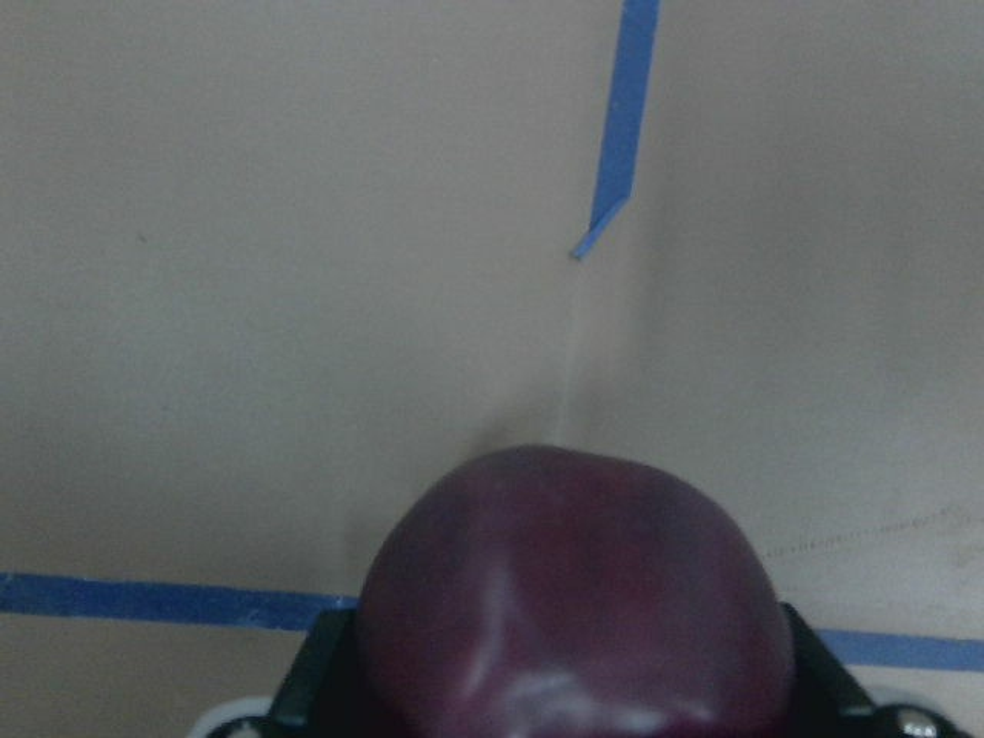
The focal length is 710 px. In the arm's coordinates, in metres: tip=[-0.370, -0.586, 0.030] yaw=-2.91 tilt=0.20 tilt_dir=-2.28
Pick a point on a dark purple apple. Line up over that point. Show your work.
Dark purple apple: at (561, 592)
Spot straight below the gripper: (551, 627)
Offset right in the image ≈ -0.003 m
Offset up in the image ≈ 0.015 m
Image right, in the arm's axes = (cos(yaw), sin(yaw)) = (cos(-2.91), sin(-2.91)) = (-0.973, -0.230)
Image up, in the arm's axes = (-sin(yaw), cos(yaw)) = (0.230, -0.973)
Move = offset right × image right + offset up × image up = -0.003 × (-0.973, -0.230) + 0.015 × (0.230, -0.973) = (0.006, -0.014) m
New position = tip + move = (-0.370, -0.586) + (0.006, -0.014) = (-0.364, -0.600) m
Length of the move = √(0.006² + (-0.014)²) = 0.015 m
Lined up to begin with (within 0.02 m)? 0.015 < 0.02, so yes
